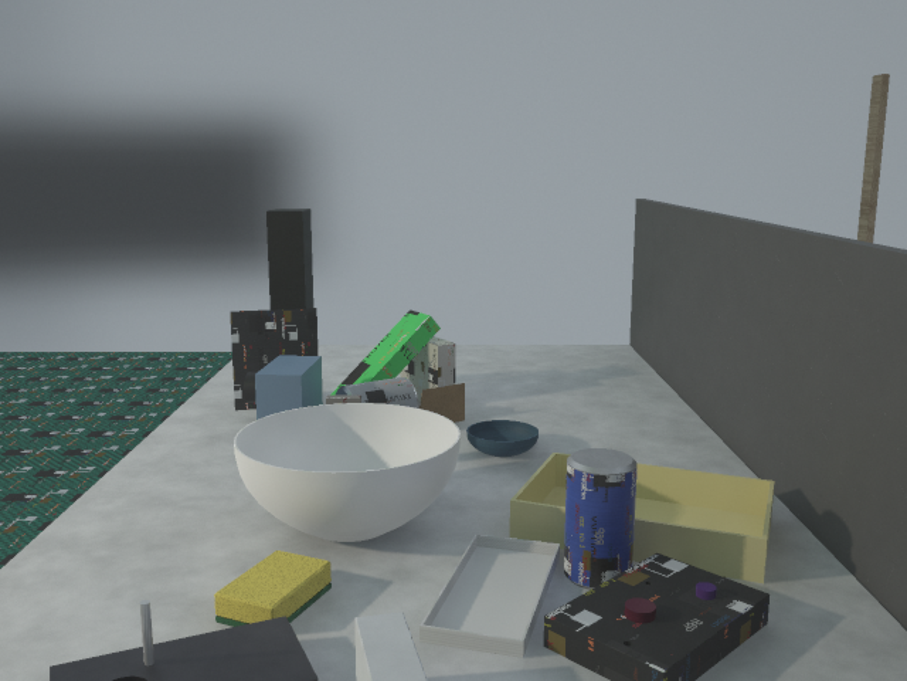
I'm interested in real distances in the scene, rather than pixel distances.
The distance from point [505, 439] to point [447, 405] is 13.0 cm.
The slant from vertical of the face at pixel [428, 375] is 0 degrees.
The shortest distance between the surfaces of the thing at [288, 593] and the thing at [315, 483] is 3.7 cm.
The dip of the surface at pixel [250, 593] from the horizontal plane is 2 degrees.
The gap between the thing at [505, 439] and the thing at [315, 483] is 14.6 cm.
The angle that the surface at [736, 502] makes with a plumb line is 0 degrees.
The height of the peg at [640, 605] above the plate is 0.9 cm.
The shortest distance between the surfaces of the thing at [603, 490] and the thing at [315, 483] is 12.9 cm.
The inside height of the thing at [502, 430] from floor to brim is 2.8 cm.
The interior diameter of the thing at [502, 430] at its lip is 9.6 cm.
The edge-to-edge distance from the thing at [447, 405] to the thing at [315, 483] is 24.2 cm.
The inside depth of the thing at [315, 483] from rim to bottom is 10.1 cm.
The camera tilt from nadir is 78 degrees.
